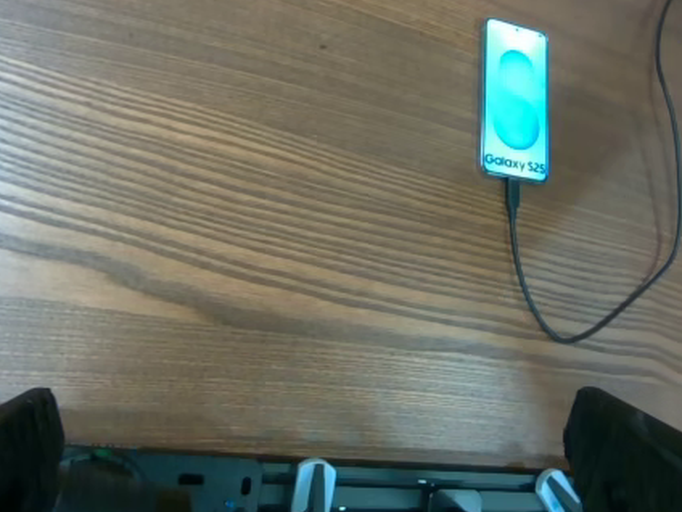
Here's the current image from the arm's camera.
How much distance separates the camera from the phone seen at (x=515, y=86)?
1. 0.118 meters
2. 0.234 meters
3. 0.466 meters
3.

